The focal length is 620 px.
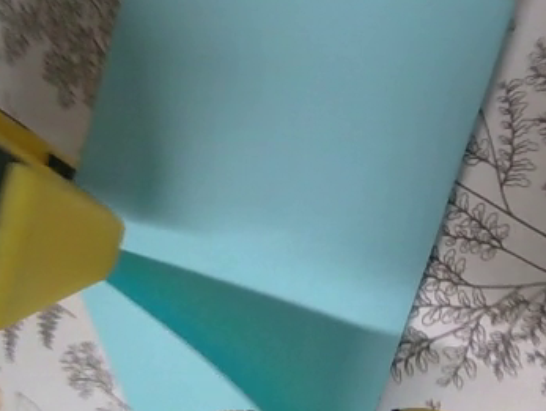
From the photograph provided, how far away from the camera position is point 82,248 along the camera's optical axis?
13.9 cm

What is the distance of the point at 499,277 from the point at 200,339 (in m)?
0.084

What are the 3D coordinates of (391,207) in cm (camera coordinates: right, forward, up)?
(3.1, 15.8, 0.0)

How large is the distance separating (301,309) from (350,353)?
1.7 cm

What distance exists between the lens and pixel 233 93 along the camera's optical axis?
0.553 feet

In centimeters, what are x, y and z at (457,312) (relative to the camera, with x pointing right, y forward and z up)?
(4.7, 15.2, -2.7)

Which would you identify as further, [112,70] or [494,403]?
[112,70]

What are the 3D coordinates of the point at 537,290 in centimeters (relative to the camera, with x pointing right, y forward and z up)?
(6.4, 14.4, -2.1)

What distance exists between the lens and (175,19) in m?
0.173

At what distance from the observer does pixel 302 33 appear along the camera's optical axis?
6.45 inches

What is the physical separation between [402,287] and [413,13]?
71mm

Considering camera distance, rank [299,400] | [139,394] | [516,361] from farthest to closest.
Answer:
[139,394] → [299,400] → [516,361]

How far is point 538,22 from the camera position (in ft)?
0.476

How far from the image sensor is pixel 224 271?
0.566 feet

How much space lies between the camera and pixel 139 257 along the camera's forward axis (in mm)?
181

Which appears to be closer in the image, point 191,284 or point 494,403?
point 494,403

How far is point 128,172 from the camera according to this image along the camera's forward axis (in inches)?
7.02

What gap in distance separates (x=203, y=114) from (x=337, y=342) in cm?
7.2

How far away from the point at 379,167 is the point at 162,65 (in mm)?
67

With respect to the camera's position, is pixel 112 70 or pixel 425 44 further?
pixel 112 70

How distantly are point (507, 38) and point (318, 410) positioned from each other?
108mm

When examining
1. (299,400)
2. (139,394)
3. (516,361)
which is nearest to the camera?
(516,361)

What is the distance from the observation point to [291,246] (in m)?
0.166
